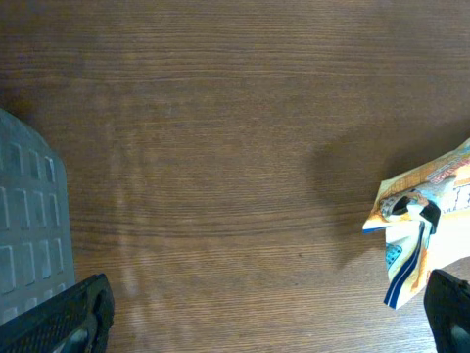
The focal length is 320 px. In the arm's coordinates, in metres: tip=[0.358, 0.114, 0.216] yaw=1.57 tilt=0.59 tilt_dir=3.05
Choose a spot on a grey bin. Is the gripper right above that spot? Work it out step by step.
Grey bin: at (14, 246)
Spot straight below the gripper: (255, 240)
Gap right in the picture ~ -0.165 m
Gap up in the picture ~ 0.001 m
Picture right, in the arm's axes = (cos(yaw), sin(yaw)) = (cos(1.57), sin(1.57)) = (0.001, 1.000)
Picture up, in the arm's axes = (-sin(yaw), cos(yaw)) = (-1.000, 0.001)
Move = gap right * picture right + gap up * picture up = -0.165 * (0.001, 1.000) + 0.001 * (-1.000, 0.001) = (-0.001, -0.165) m
Goal = tip + move = (0.358, 0.114) + (-0.001, -0.165) = (0.357, -0.051) m
Distance to move = sqrt((-0.001)**2 + (-0.165)**2) = 0.165 m
Lined up (within 0.02 m)? 0.165 >= 0.02, so no
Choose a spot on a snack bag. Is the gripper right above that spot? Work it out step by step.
Snack bag: at (462, 207)
Spot straight below the gripper: (255, 240)
Gap right in the picture ~ 0.194 m
Gap up in the picture ~ 0.034 m
Picture right, in the arm's axes = (cos(yaw), sin(yaw)) = (cos(1.57), sin(1.57)) = (0.001, 1.000)
Picture up, in the arm's axes = (-sin(yaw), cos(yaw)) = (-1.000, 0.001)
Move = gap right * picture right + gap up * picture up = 0.194 * (0.001, 1.000) + 0.034 * (-1.000, 0.001) = (-0.034, 0.194) m
Goal = tip + move = (0.358, 0.114) + (-0.034, 0.194) = (0.324, 0.308) m
Distance to move = sqrt((-0.034)**2 + 0.194**2) = 0.197 m
Lined up (within 0.02 m)? 0.197 >= 0.02, so no
